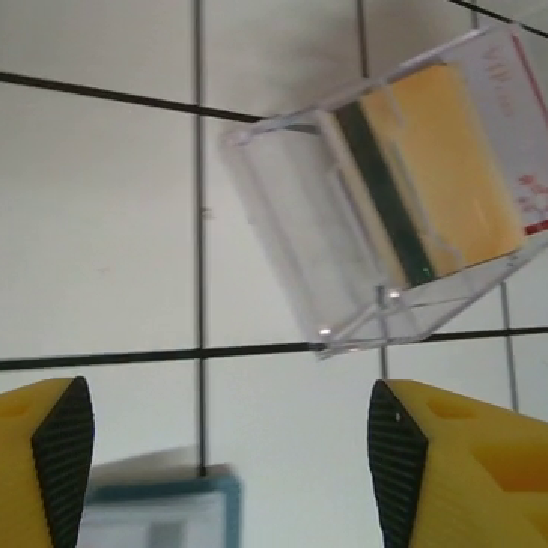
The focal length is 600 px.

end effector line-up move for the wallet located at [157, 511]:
1.0 inches left and 4.7 inches down
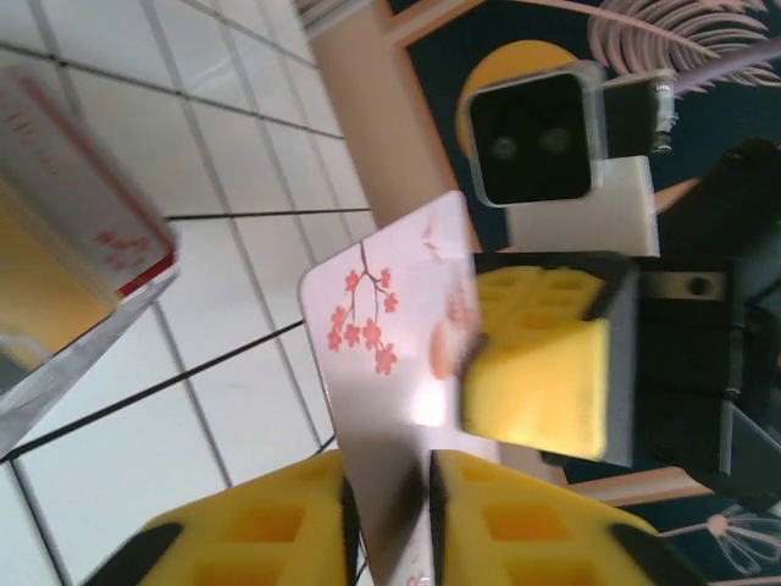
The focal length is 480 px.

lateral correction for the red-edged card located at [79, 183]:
Left
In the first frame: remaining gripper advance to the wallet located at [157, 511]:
2.6 inches
